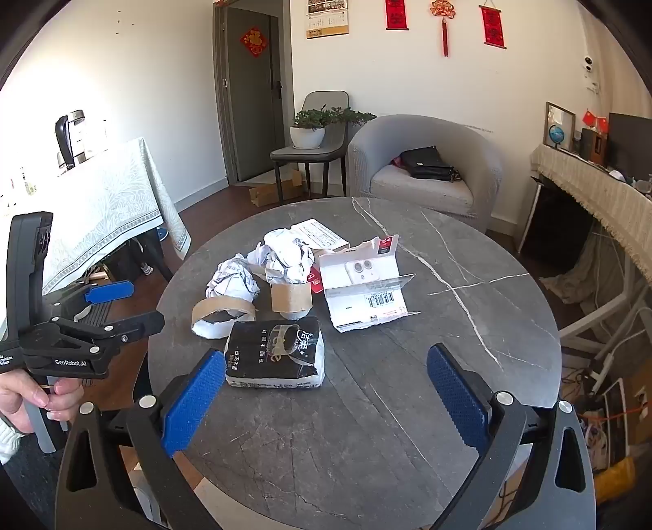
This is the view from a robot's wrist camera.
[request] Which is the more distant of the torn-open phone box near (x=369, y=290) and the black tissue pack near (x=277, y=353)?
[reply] The more distant is the torn-open phone box.
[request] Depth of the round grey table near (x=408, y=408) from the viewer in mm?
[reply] About 156 millimetres.
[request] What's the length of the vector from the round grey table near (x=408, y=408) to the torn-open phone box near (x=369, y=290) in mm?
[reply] Estimated: 105 millimetres.
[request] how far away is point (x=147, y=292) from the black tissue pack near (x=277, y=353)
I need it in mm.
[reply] Around 1253 millimetres.
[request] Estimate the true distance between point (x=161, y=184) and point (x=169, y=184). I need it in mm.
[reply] Around 1503 millimetres, point to point.
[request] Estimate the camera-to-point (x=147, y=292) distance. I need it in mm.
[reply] 1056 millimetres.
